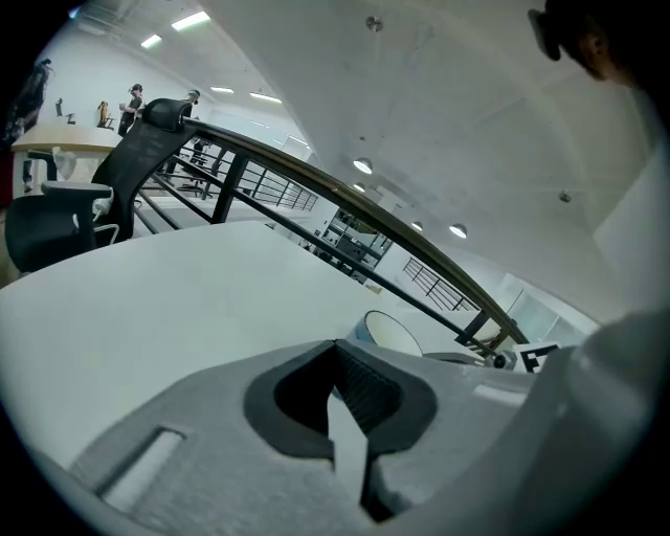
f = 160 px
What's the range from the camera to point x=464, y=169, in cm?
266.3
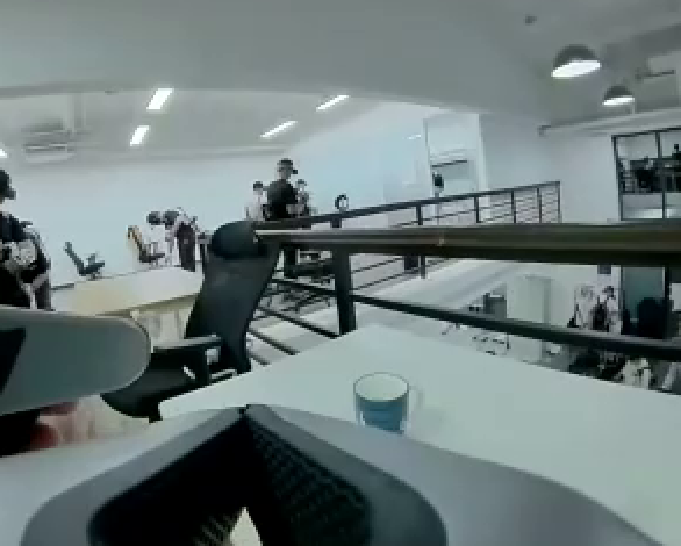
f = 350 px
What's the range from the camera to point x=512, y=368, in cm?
68.4
